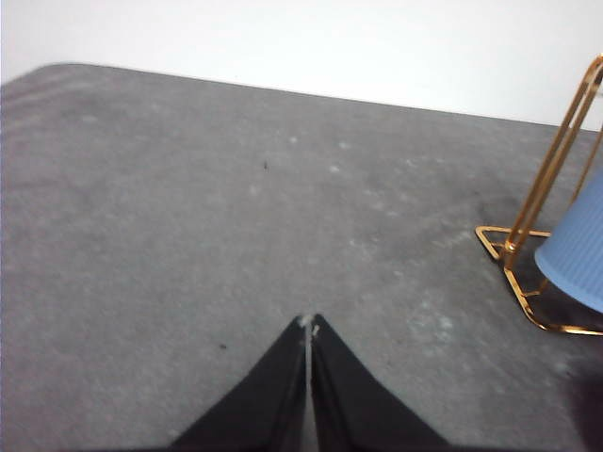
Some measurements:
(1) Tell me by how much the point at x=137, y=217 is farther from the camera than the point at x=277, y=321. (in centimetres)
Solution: 7.6 centimeters.
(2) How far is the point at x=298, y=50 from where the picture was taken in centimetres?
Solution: 67.8 centimeters.
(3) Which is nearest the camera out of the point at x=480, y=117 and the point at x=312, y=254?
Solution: The point at x=312, y=254.
